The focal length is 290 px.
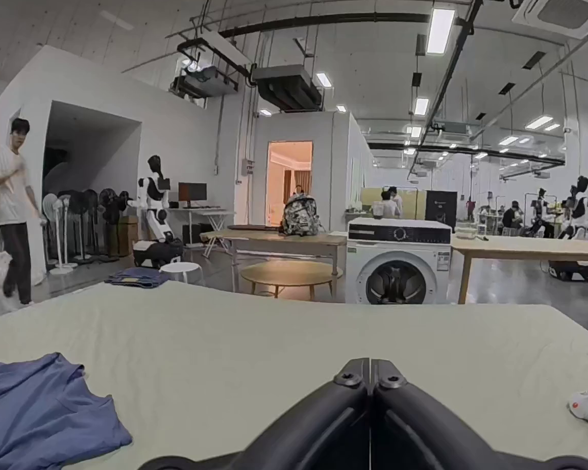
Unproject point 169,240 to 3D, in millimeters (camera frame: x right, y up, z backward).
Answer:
(-1823, -72, -4061)

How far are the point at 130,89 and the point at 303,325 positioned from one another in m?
5.466

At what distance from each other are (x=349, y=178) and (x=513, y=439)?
22.687 feet

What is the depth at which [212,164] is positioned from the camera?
6762 mm

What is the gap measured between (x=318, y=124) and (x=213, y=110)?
8.571ft

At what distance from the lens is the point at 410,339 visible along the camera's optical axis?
0.774m

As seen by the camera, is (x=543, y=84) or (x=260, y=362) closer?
(x=260, y=362)

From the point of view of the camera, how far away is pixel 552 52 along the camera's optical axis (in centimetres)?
419.3

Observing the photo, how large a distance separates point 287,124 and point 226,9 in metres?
3.209

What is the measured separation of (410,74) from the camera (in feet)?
25.016

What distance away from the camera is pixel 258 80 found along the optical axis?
537.1 cm

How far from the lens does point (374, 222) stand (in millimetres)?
1610

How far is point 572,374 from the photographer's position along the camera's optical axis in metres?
0.416

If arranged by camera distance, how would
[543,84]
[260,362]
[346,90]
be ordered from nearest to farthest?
[260,362]
[543,84]
[346,90]

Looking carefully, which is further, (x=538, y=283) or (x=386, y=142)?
(x=386, y=142)

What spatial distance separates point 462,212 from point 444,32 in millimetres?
5720

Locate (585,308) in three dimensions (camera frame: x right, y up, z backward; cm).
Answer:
(300.8, -82.6, -190.3)

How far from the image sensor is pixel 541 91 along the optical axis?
5129 mm

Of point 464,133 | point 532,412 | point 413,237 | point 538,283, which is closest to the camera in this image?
point 532,412

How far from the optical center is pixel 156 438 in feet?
1.355

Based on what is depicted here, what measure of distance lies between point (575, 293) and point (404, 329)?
138.87 inches

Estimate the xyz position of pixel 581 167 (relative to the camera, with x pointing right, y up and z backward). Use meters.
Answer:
(5.982, 1.526, -3.902)
